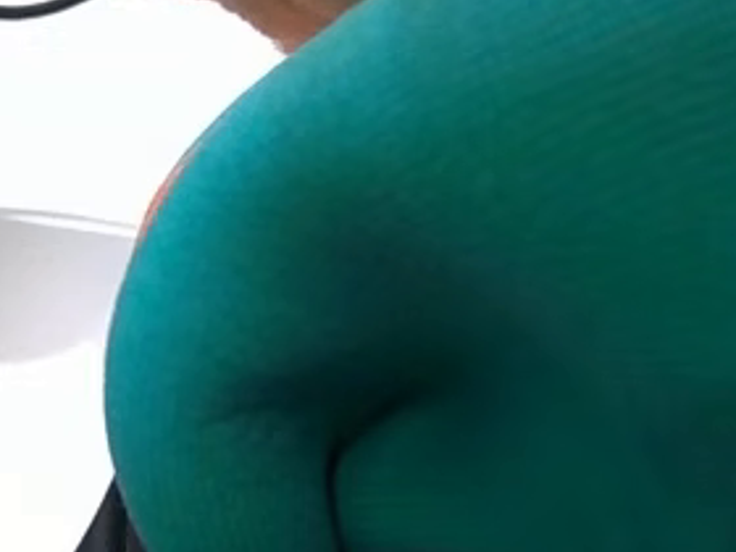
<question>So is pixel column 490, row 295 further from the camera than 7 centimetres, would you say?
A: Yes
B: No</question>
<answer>B</answer>
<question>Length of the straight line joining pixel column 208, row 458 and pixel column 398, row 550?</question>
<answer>1.4 centimetres</answer>
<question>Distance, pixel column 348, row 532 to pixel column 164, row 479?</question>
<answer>1.2 centimetres</answer>
